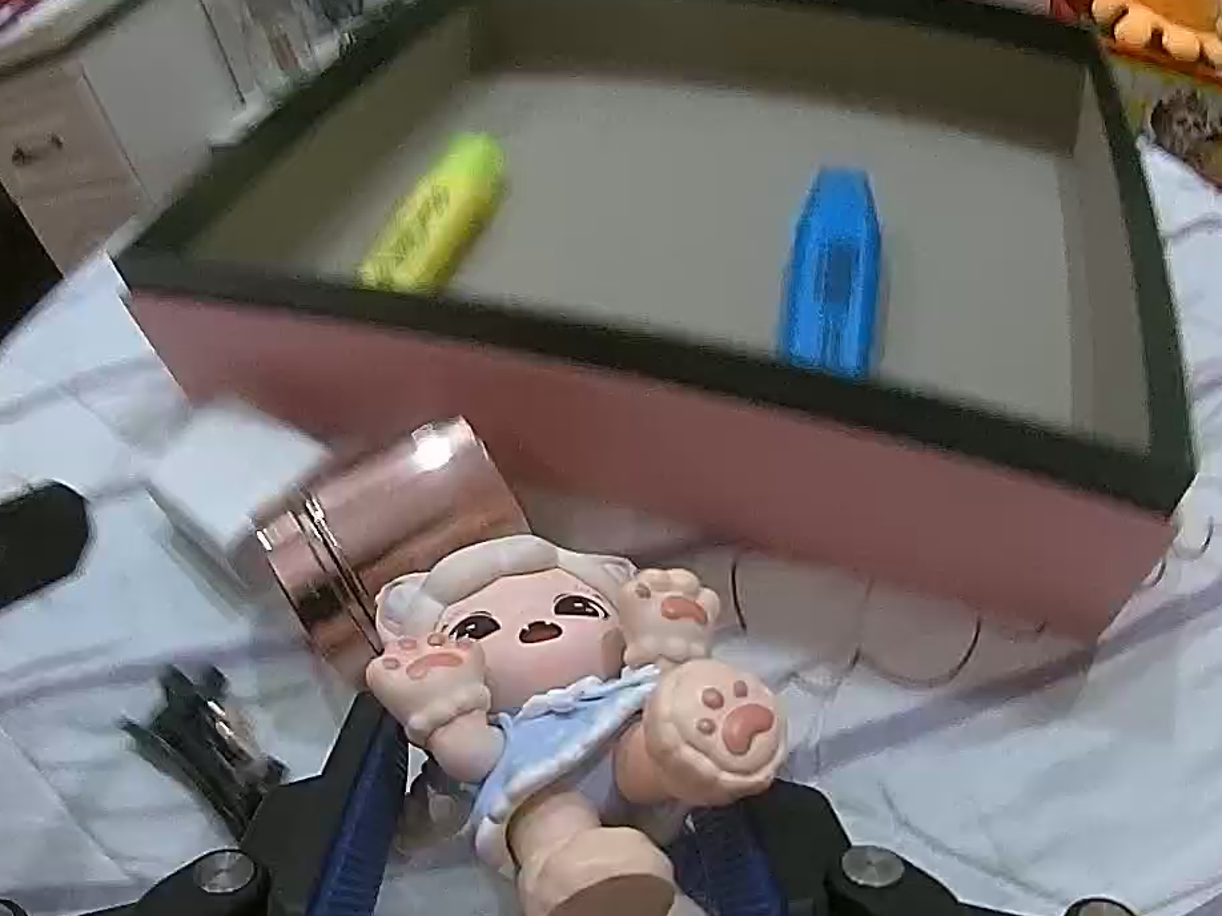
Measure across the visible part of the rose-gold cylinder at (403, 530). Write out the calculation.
Physical size ~ 5.1 cm
Opposite edges: (293, 610), (494, 466)
Size in pixels = sqrt((494 - 293)**2 + (610 - 466)**2) = 247 px
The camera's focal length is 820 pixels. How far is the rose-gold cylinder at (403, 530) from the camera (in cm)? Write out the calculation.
Distance from the camera = focal length * physical size / size in pixels = 820 * 5.1 / 247 = 16.9 cm
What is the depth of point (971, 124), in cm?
27.5
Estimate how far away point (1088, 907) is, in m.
0.06
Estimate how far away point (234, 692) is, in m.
0.19
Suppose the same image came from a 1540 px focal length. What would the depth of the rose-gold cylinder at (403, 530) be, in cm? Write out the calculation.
Distance from the camera = focal length * physical size / size in pixels = 1540 * 5.1 / 247 = 31.8 cm
